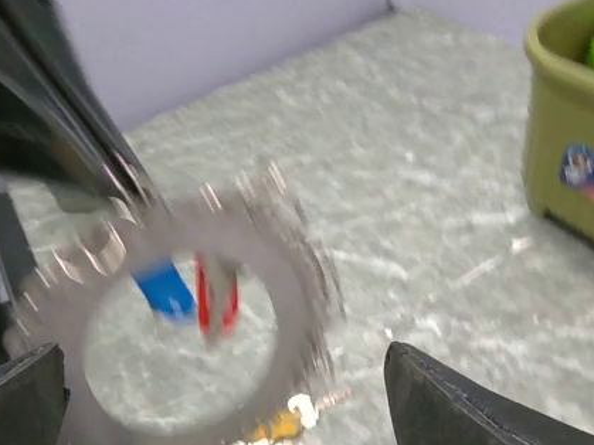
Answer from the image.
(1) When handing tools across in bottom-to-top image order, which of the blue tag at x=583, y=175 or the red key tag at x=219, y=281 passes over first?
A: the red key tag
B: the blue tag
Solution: A: the red key tag
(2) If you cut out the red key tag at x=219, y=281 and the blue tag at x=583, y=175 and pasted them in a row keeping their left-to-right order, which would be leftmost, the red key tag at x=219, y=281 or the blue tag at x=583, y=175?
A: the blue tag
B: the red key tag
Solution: B: the red key tag
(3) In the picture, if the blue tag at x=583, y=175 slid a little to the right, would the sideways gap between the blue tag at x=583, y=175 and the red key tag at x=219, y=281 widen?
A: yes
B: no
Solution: A: yes
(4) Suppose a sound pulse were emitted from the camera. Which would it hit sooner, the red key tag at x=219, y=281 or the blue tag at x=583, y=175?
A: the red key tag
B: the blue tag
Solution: A: the red key tag
